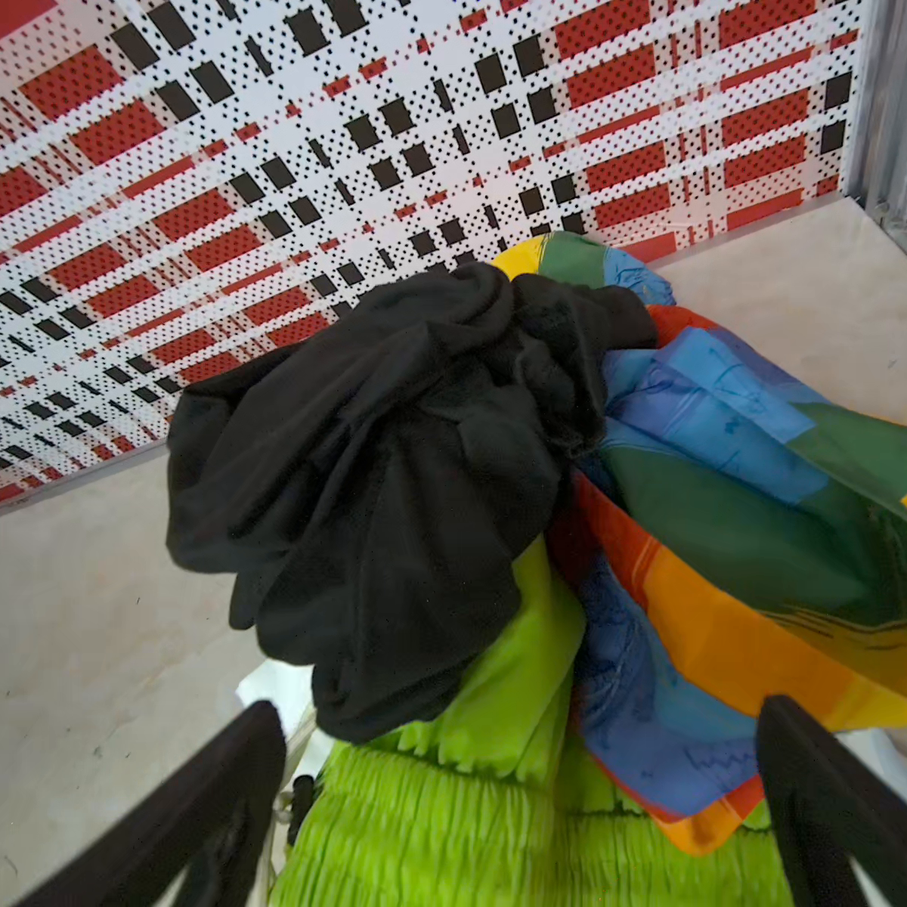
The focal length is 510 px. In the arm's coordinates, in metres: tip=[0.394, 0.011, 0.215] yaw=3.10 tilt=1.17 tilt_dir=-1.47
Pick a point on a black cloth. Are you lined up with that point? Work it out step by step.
Black cloth: pixel (368, 458)
Going straight down, the gripper lands at: (638, 812)
Offset right in the picture ≈ -0.049 m
Offset up in the picture ≈ 0.074 m
Picture right, in the arm's axes = (cos(yaw), sin(yaw)) = (cos(3.10), sin(3.10)) = (-0.999, 0.042)
Picture up, in the arm's axes = (-sin(yaw), cos(yaw)) = (-0.042, -0.999)
Move = offset right × picture right + offset up × picture up = -0.049 × (-0.999, 0.042) + 0.074 × (-0.042, -0.999) = (0.046, -0.076) m
New position = tip + move = (0.394, 0.011) + (0.046, -0.076) = (0.440, -0.065) m
Length of the move = √(0.046² + (-0.076)²) = 0.089 m
Lined up (within 0.02 m)? 0.089 ≥ 0.02, so no
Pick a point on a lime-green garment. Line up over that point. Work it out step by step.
Lime-green garment: pixel (474, 810)
Going straight down, the gripper lands at: (638, 812)
Offset right in the picture ≈ -0.037 m
Offset up in the picture ≈ -0.005 m
Picture right, in the arm's axes = (cos(yaw), sin(yaw)) = (cos(3.10), sin(3.10)) = (-0.999, 0.042)
Picture up, in the arm's axes = (-sin(yaw), cos(yaw)) = (-0.042, -0.999)
Move = offset right × picture right + offset up × picture up = -0.037 × (-0.999, 0.042) + (-0.005) × (-0.042, -0.999) = (0.037, 0.003) m
New position = tip + move = (0.394, 0.011) + (0.037, 0.003) = (0.431, 0.014) m
Length of the move = √(0.037² + 0.003²) = 0.037 m
Lined up to begin with (within 0.02 m)? 0.037 ≥ 0.02, so no
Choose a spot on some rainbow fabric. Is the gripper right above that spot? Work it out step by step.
Rainbow fabric: pixel (786, 546)
Going straight down, the gripper lands at: (638, 812)
Offset right in the picture ≈ 0.070 m
Offset up in the picture ≈ 0.061 m
Picture right, in the arm's axes = (cos(yaw), sin(yaw)) = (cos(3.10), sin(3.10)) = (-0.999, 0.042)
Picture up, in the arm's axes = (-sin(yaw), cos(yaw)) = (-0.042, -0.999)
Move = offset right × picture right + offset up × picture up = 0.070 × (-0.999, 0.042) + 0.061 × (-0.042, -0.999) = (-0.072, -0.058) m
New position = tip + move = (0.394, 0.011) + (-0.072, -0.058) = (0.322, -0.047) m
Length of the move = √((-0.072)² + (-0.058)²) = 0.092 m
Lined up (within 0.02 m)? 0.092 ≥ 0.02, so no
